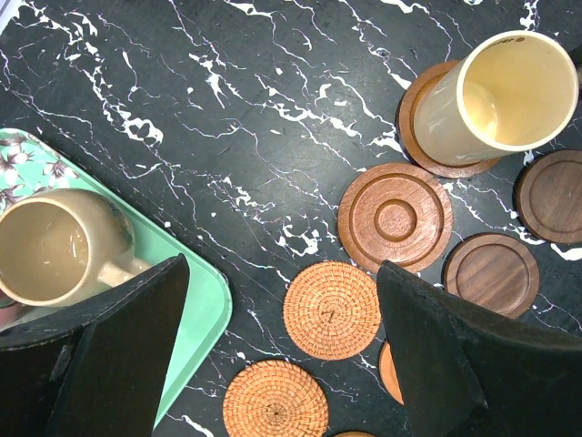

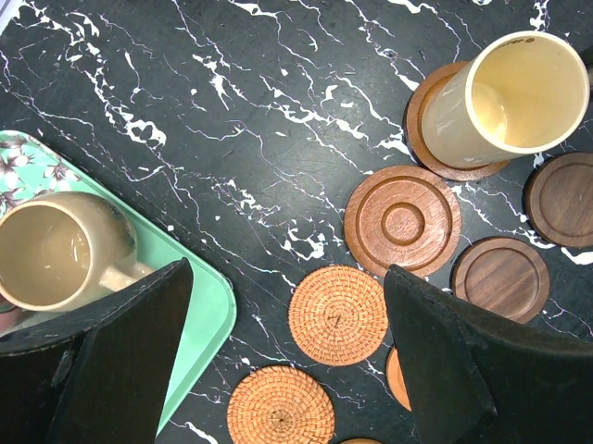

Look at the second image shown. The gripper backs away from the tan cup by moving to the left.
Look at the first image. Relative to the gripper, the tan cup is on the right.
